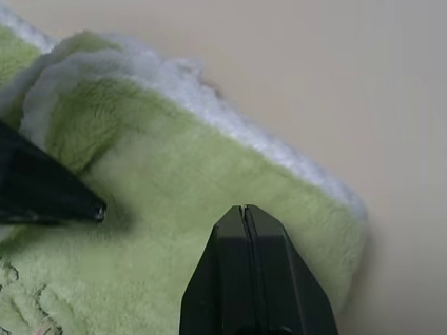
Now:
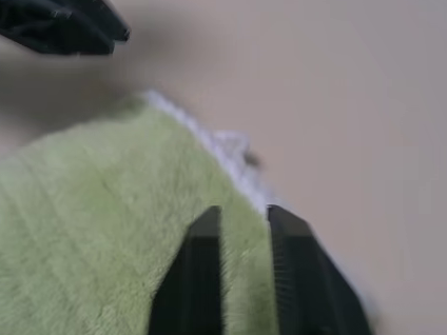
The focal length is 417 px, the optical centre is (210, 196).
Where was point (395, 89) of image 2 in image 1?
out of view
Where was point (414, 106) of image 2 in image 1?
out of view
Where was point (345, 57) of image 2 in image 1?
out of view
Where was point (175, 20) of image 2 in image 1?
out of view
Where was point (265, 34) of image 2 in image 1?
out of view
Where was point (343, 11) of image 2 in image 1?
out of view
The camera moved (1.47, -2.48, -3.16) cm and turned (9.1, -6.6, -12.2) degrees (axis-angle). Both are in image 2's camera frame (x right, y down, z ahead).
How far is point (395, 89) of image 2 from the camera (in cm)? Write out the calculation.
Same point in image 1: out of view, so can't triangulate
Estimated depth ≈ 21.2 cm
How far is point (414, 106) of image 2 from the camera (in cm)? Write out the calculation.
Same point in image 1: out of view, so can't triangulate
Estimated depth ≈ 20.6 cm
